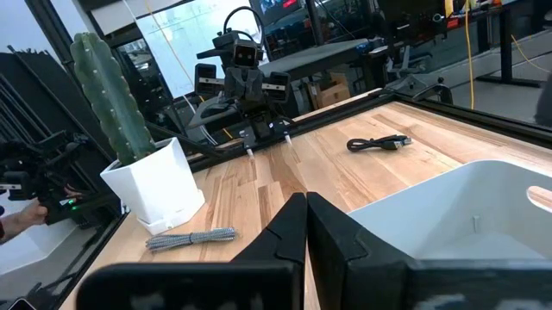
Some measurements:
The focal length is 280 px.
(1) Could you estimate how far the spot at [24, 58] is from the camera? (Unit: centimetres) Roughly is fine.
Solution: 231
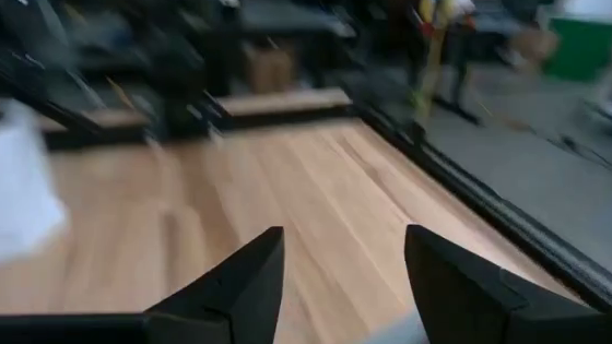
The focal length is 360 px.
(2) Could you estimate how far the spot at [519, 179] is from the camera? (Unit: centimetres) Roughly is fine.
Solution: 225
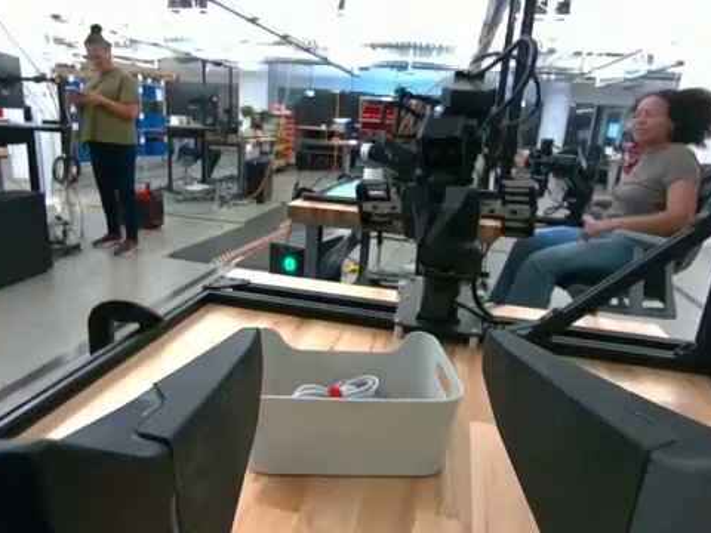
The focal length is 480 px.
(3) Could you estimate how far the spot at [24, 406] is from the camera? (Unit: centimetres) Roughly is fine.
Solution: 46
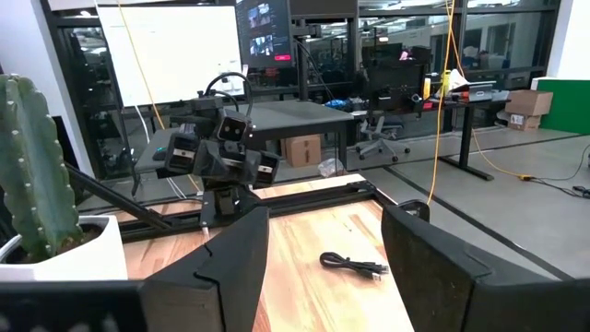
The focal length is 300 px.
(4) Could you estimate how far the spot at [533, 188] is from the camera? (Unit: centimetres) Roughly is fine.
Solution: 262
